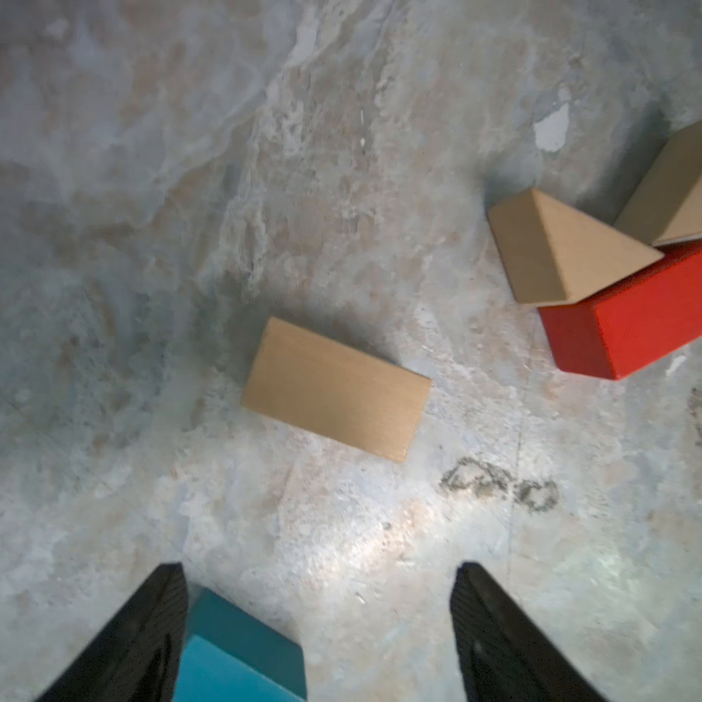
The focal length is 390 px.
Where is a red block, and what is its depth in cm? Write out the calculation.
Location: (648, 310)
Edge pixels: (631, 275), (669, 353)
Apparent size = sqrt((669 - 631)^2 + (353 - 275)^2) = 87 px
Real size ≈ 3.1 cm
Depth = focal length * real size / apparent size = 390 * 3.1 / 87 = 13.9 cm
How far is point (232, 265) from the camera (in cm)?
15.0
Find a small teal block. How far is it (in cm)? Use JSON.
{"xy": [241, 650], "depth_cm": 14.4}
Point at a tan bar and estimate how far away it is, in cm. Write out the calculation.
Location: (335, 389)
Edge pixels: (253, 360), (418, 421)
Apparent size = sqrt((418 - 253)^2 + (421 - 360)^2) = 176 px
Real size ≈ 5.9 cm
Depth = focal length * real size / apparent size = 390 * 5.9 / 176 = 13.1 cm
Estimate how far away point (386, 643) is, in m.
0.17
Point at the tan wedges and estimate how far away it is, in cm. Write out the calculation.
Location: (557, 255)
Edge pixels: (558, 201), (595, 293)
Apparent size = sqrt((595 - 558)^2 + (293 - 201)^2) = 99 px
Real size ≈ 3.4 cm
Depth = focal length * real size / apparent size = 390 * 3.4 / 99 = 13.4 cm
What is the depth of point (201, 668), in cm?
13.8
